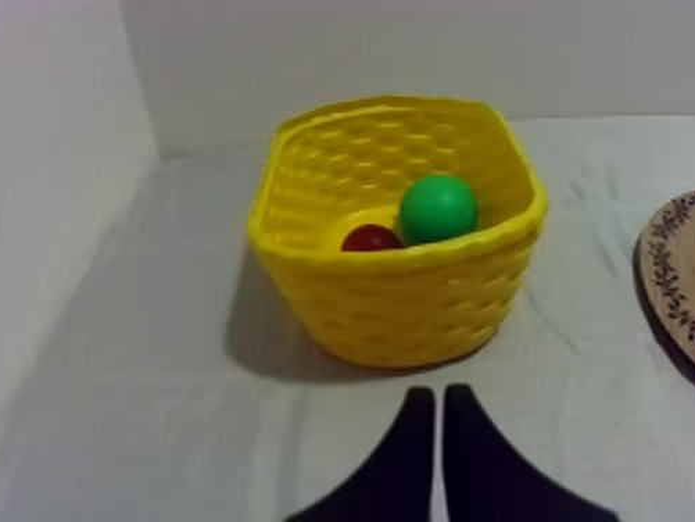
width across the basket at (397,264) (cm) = 17.3
